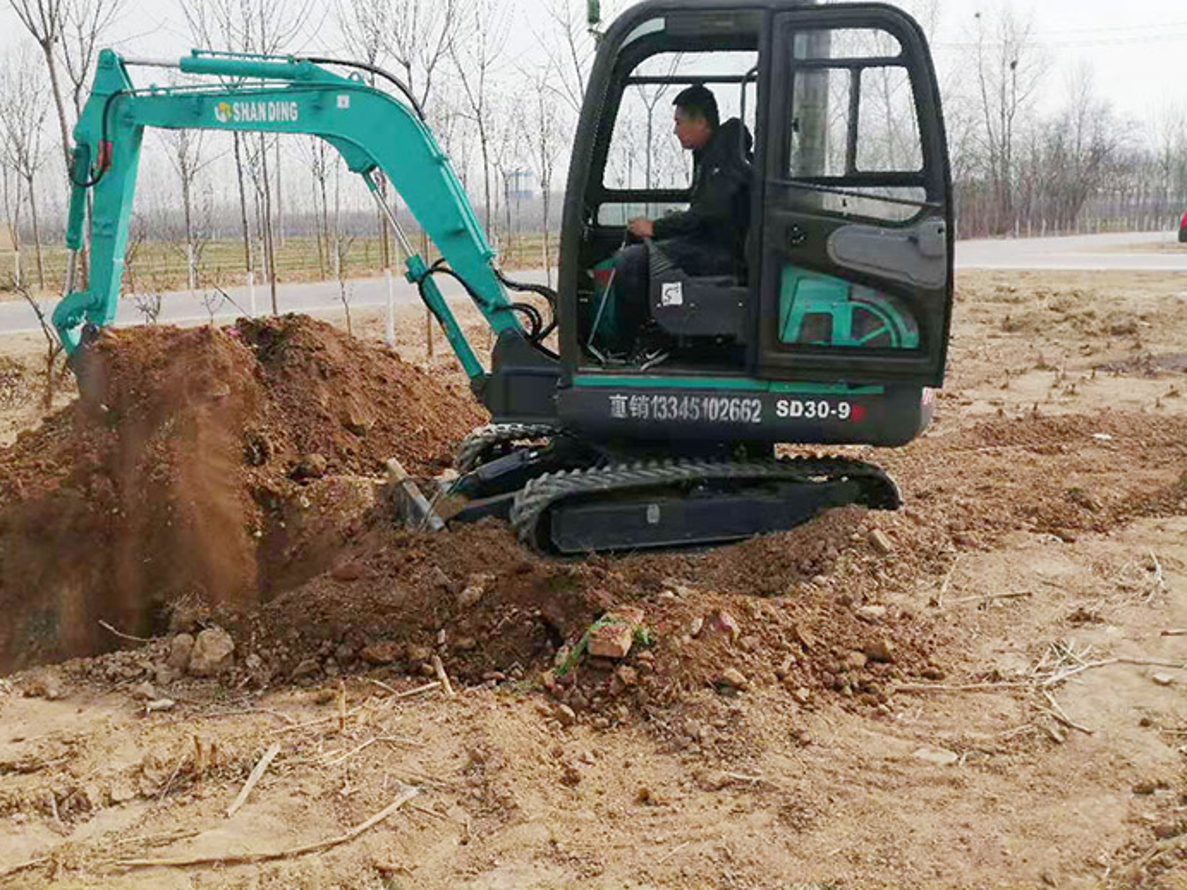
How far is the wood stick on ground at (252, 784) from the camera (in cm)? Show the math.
Edges: (277, 743), (228, 817)
True size ≈ 31.9 cm
Apparent size = sqrt((277 - 228)^2 + (817 - 743)^2) = 89 px
Focal length ≈ 1120 px
Depth = focal length * true size / apparent size = 1120 * 31.9 / 89 = 401.4 cm
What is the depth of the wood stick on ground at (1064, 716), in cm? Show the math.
Edges: (1042, 690), (1089, 735)
True size ≈ 25.3 cm
Apparent size = sqrt((1089 - 1042)^2 + (735 - 690)^2) = 65 px
Depth = focal length * true size / apparent size = 1120 * 25.3 / 65 = 435.9 cm
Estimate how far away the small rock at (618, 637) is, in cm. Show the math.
Edges: (587, 631), (640, 631)
True size ≈ 22.1 cm
Apparent size = 640 - 587 = 53 px
Depth = focal length * true size / apparent size = 1120 * 22.1 / 53 = 467.0 cm
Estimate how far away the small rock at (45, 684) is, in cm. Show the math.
Edges: (23, 686), (63, 686)
True size ≈ 17.8 cm
Apparent size = 63 - 23 = 40 px
Depth = focal length * true size / apparent size = 1120 * 17.8 / 40 = 498.4 cm
